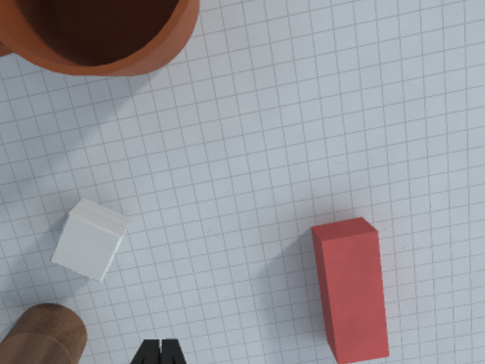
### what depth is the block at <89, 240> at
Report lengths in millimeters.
214 mm

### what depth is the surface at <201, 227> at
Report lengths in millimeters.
250 mm

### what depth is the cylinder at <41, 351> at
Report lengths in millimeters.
225 mm

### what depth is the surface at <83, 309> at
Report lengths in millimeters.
256 mm

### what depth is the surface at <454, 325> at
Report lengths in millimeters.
284 mm

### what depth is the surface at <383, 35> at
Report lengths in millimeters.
234 mm

